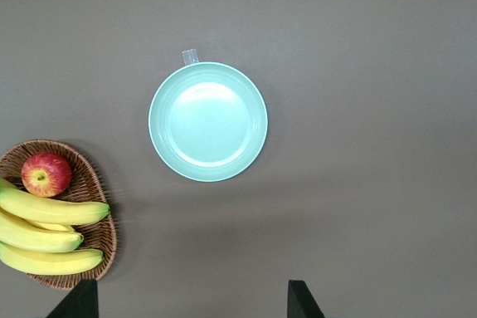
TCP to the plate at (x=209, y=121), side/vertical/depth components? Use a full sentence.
The hand-frame displacement from the fingertips to the plate at (x=209, y=121) is 0.002 meters right, 0.103 meters up and 0.398 meters forward.
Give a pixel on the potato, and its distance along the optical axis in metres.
I don't see the potato anywhere in the frame.
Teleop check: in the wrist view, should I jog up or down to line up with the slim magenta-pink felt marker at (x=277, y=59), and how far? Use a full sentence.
No slim magenta-pink felt marker in view, so I can't say.
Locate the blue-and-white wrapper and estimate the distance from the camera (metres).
I'd need a view that shows the blue-and-white wrapper, and this one doesn't.
